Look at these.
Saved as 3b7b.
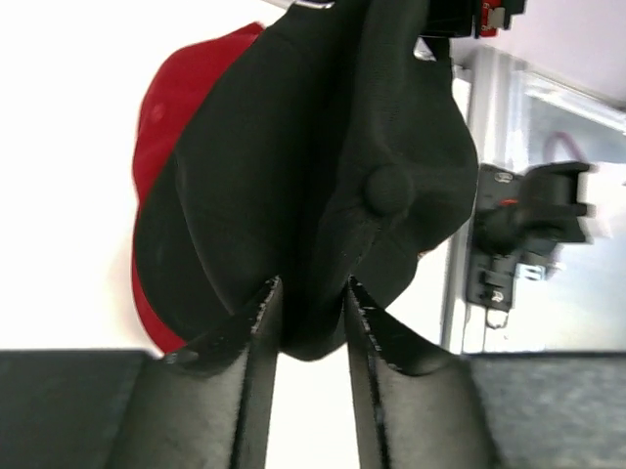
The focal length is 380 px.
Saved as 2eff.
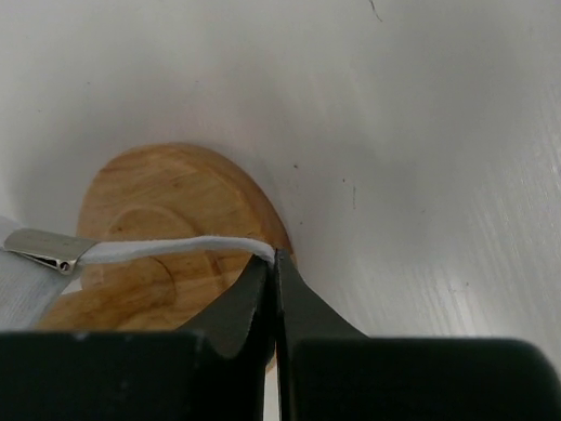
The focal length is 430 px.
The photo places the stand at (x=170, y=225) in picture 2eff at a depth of twenty-two centimetres.
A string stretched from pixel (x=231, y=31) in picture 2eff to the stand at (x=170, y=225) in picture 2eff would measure ten centimetres.
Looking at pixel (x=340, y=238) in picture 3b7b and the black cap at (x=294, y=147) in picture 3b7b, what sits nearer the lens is pixel (x=340, y=238) in picture 3b7b.
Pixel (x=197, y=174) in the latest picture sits twenty-two centimetres from the camera.
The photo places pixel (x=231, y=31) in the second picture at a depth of twenty-one centimetres.
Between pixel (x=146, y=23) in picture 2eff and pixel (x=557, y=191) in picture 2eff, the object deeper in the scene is pixel (x=146, y=23) in picture 2eff.
